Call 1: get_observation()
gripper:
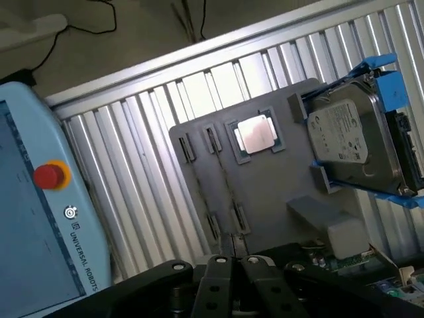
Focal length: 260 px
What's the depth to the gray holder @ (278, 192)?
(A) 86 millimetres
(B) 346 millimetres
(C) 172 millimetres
(B) 346 millimetres
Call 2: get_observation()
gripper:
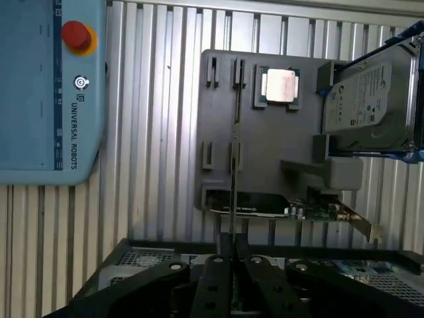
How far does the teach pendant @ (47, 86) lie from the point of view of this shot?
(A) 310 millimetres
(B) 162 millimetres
(A) 310 millimetres
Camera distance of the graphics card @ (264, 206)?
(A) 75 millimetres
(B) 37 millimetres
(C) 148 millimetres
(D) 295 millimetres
(D) 295 millimetres
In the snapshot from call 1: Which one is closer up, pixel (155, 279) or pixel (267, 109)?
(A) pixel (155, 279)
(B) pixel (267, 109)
(A) pixel (155, 279)
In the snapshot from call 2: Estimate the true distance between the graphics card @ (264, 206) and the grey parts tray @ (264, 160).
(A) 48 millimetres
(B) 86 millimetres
(B) 86 millimetres
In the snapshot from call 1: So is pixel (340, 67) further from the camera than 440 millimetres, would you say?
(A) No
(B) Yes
(A) No
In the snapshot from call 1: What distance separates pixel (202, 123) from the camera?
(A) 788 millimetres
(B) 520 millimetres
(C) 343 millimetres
(C) 343 millimetres
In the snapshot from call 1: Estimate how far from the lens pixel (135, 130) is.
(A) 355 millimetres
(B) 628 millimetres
(A) 355 millimetres
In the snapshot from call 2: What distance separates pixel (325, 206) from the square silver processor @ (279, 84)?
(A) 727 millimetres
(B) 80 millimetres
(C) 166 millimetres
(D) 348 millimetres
(C) 166 millimetres
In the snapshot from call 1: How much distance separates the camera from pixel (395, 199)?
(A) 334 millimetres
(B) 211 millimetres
(B) 211 millimetres
